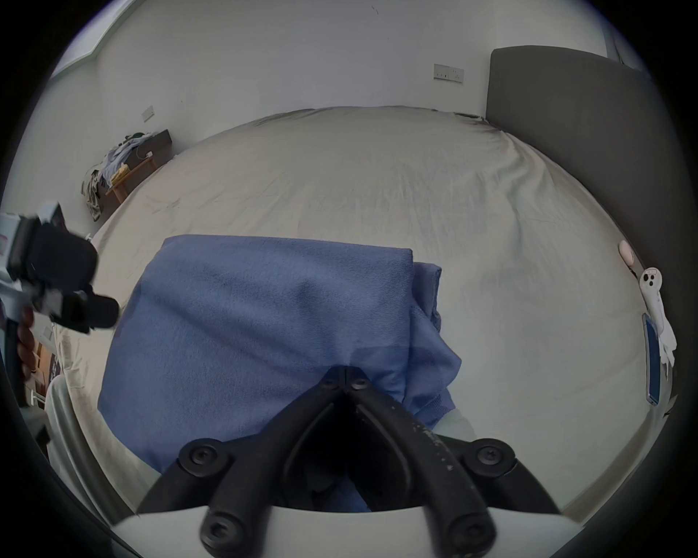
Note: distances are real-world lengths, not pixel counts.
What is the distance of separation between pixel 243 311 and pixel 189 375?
6.4cm

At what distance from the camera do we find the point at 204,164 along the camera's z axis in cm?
48.5

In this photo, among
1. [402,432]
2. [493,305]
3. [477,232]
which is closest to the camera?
[402,432]

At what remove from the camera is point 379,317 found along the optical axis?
0.332ft

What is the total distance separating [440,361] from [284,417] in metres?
0.081

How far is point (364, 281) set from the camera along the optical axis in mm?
107

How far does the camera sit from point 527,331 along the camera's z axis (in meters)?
0.119

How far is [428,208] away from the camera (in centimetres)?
21.7

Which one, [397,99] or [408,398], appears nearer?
[408,398]

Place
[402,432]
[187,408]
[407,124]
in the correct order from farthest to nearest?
[407,124] > [187,408] > [402,432]

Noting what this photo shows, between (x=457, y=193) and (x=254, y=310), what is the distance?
270 millimetres

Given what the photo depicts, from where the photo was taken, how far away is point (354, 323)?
0.340 feet

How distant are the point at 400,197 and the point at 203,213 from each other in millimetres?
289

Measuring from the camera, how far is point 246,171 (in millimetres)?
346

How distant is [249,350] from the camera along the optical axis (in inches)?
4.37

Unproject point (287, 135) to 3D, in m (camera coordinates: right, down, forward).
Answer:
(-0.191, -0.443, 0.520)

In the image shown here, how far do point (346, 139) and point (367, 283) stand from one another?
45.3 centimetres

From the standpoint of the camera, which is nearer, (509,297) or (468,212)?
(509,297)

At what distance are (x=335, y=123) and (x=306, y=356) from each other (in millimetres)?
729

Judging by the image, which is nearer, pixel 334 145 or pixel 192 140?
pixel 334 145

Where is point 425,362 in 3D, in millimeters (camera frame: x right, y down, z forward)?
(41, 45, 101)

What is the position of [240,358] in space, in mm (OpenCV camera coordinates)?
(-67, 49, 110)

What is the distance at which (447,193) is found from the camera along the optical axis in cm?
23.7
